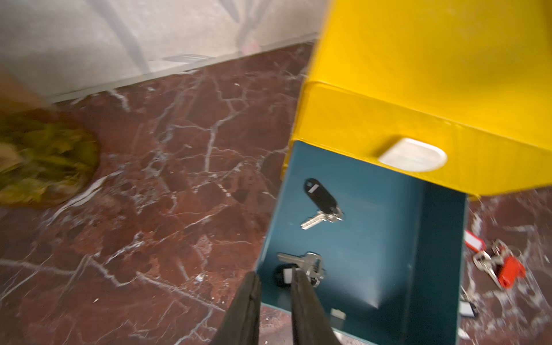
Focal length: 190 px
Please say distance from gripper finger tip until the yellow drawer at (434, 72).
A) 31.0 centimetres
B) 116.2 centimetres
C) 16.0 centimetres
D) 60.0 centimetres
C
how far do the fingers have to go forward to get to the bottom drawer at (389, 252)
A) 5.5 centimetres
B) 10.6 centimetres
B
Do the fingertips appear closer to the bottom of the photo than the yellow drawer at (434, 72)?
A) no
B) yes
B
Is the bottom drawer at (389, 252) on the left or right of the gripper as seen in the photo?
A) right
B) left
A
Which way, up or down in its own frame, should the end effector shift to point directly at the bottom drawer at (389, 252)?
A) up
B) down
B
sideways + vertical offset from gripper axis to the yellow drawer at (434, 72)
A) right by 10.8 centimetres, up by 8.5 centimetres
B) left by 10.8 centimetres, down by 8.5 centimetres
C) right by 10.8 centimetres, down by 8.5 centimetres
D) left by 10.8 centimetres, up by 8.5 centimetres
A
